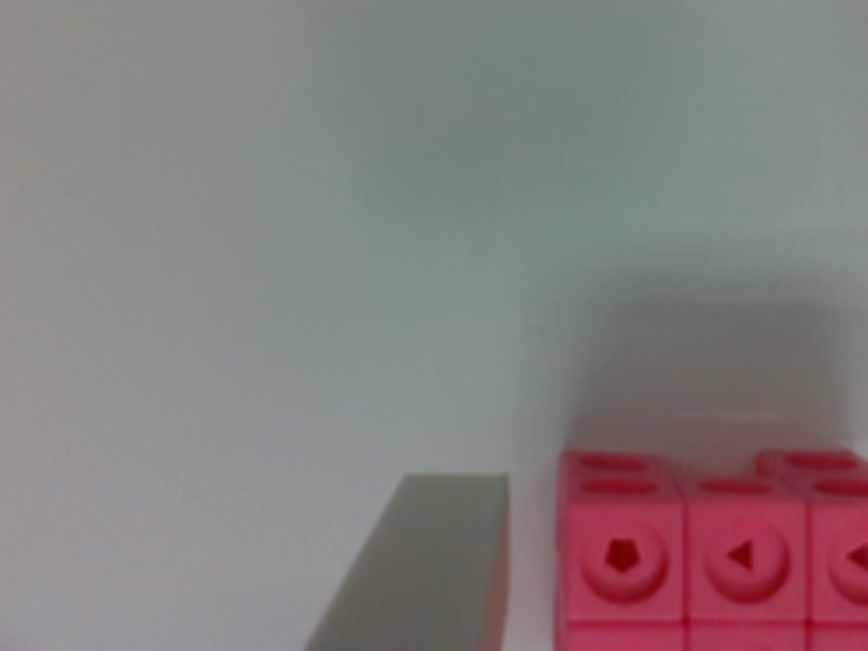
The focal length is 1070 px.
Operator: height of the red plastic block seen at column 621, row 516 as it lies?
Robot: 3.9 cm.
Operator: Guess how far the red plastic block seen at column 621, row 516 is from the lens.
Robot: 16.4 cm.
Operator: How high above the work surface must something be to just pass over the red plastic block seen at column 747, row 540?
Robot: 3.9 cm.
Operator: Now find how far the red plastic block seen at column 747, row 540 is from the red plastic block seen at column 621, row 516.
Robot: 2.0 cm.
